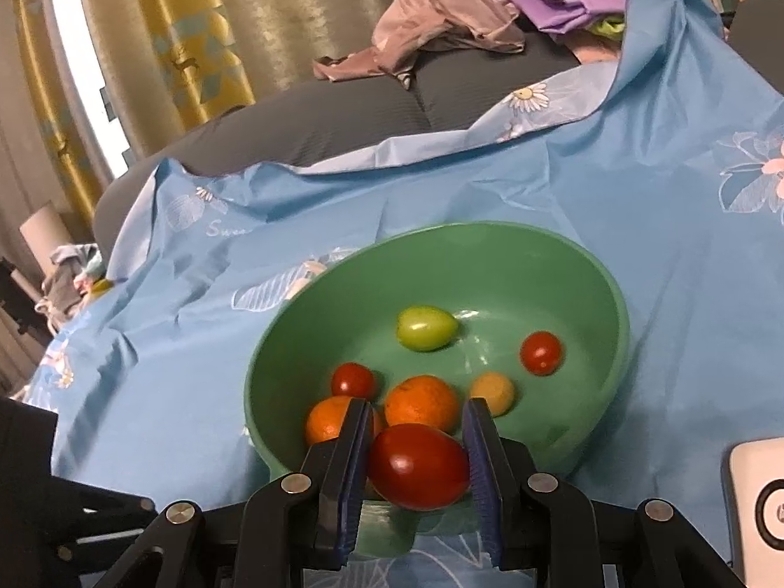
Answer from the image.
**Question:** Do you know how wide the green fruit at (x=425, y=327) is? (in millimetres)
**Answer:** Approximately 44 millimetres.

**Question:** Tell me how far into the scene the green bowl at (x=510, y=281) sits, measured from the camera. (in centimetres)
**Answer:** Around 26.7 centimetres.

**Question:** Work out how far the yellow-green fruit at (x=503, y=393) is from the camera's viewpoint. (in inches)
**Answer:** 8.6 inches, roughly.

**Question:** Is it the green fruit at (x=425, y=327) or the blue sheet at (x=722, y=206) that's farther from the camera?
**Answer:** The blue sheet is farther.

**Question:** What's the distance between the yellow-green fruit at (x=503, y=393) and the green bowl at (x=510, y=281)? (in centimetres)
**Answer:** Best guess: 8.4 centimetres.

